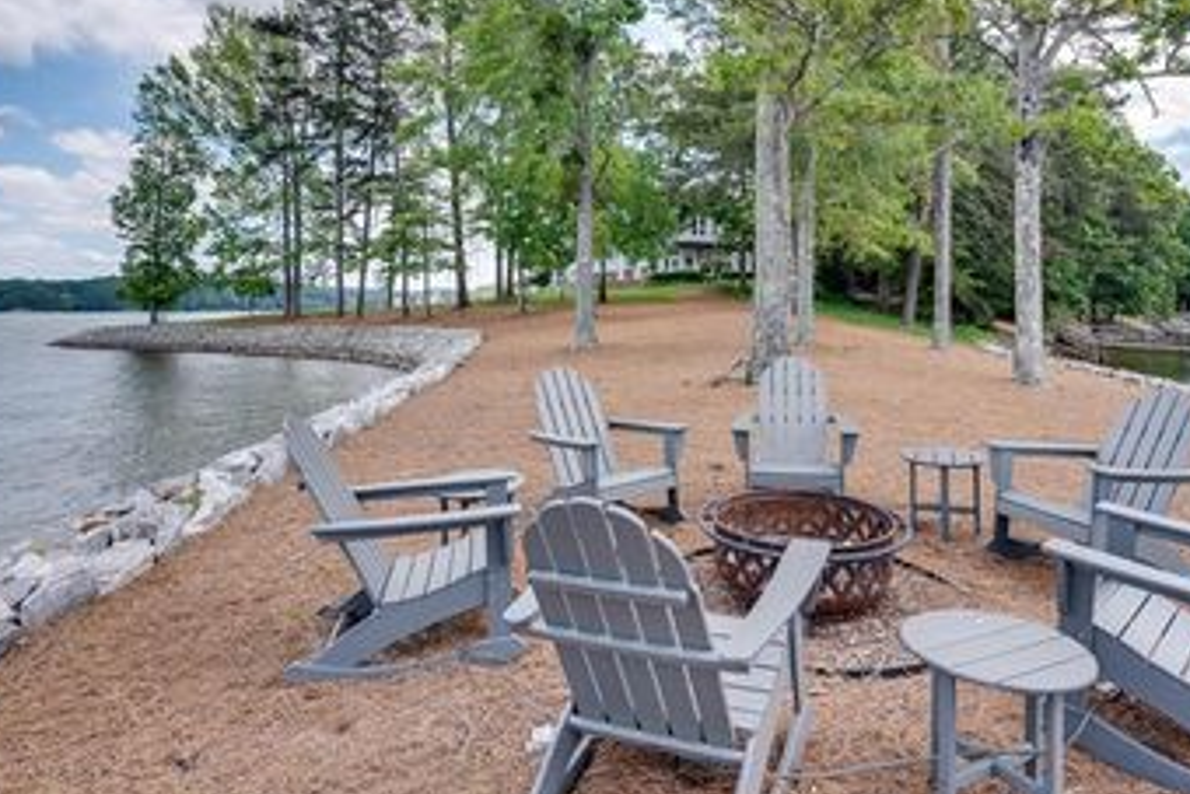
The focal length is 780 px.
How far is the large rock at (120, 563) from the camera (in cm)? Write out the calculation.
Edge pixels: (96, 586), (156, 548)
Actual span ≈ 36.7 cm
Span in the image = sqrt((156 - 96)^2 + (586 - 548)^2) = 71 px
Distance from the camera = focal length * actual span / span in the image = 780 * 36.7 / 71 = 403.2 cm
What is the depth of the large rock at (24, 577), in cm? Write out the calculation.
Edge pixels: (39, 554), (4, 600)
Actual span ≈ 28.7 cm
Span in the image = sqrt((39 - 4)^2 + (600 - 554)^2) = 58 px
Distance from the camera = focal length * actual span / span in the image = 780 * 28.7 / 58 = 386.0 cm
